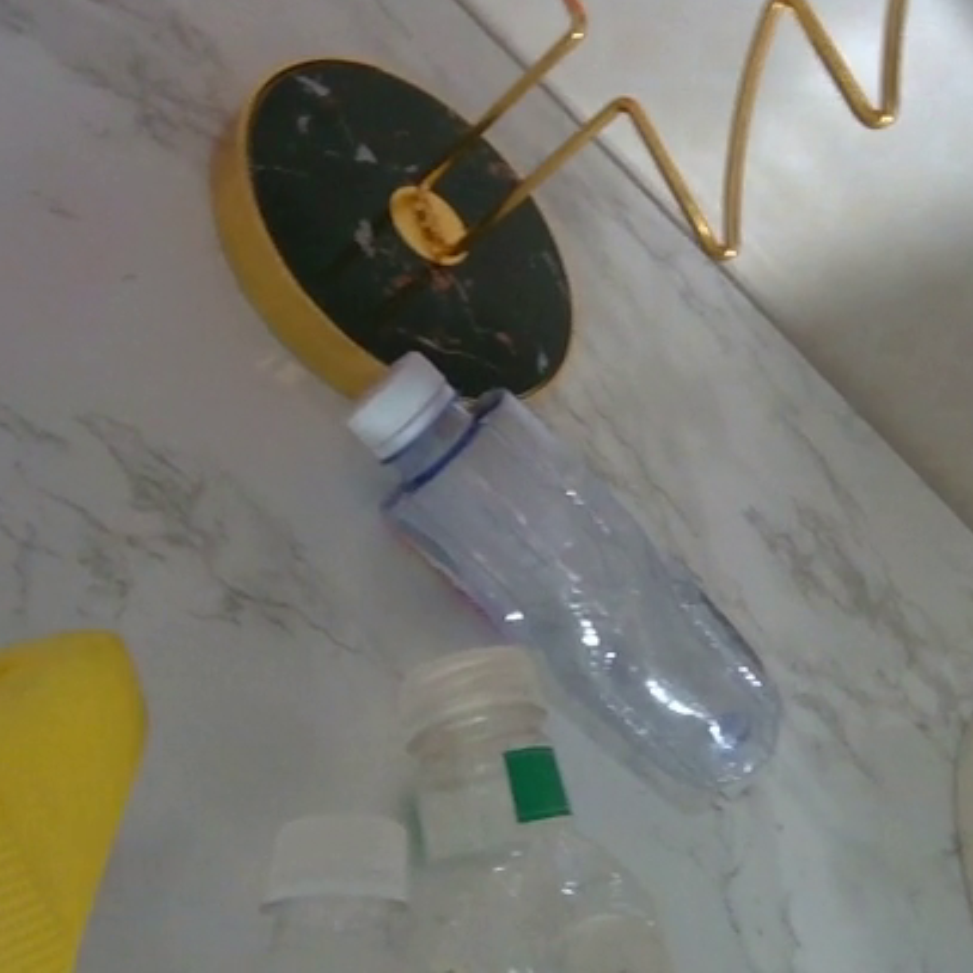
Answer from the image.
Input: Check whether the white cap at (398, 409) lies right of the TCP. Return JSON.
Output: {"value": false}
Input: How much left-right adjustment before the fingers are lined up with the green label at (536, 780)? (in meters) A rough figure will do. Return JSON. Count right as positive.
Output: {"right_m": -0.02}
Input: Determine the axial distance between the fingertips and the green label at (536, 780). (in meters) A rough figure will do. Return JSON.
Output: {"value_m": 0.10}
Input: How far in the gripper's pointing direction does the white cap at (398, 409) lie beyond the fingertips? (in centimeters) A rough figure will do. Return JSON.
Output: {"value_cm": 17}
